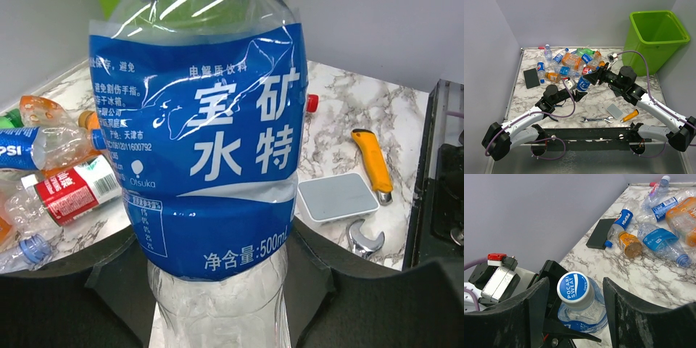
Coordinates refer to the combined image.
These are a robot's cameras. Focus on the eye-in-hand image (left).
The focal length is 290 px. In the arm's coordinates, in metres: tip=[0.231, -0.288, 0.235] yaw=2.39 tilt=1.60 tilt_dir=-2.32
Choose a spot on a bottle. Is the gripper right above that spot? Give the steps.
Bottle: pixel (211, 144)
Where the gripper would land: (227, 325)
Offset right in the picture ≈ 0.001 m
Offset up in the picture ≈ -0.033 m, ignoring height (the point only appears above the landing spot because of the viewpoint)
Picture right, in the arm's axes = (cos(yaw), sin(yaw)) = (cos(2.39), sin(2.39)) = (-0.731, 0.683)
Picture up, in the arm's axes = (-sin(yaw), cos(yaw)) = (-0.683, -0.731)
Move = offset right × picture right + offset up × picture up = 0.001 × (-0.731, 0.683) + (-0.033) × (-0.683, -0.731) = (0.022, 0.025) m
Goal = tip + move = (0.231, -0.288) + (0.022, 0.025) = (0.253, -0.263) m
Distance to move = √(0.022² + 0.025²) = 0.033 m
Lined up (within 0.02 m)? 0.033 ≥ 0.02, so no
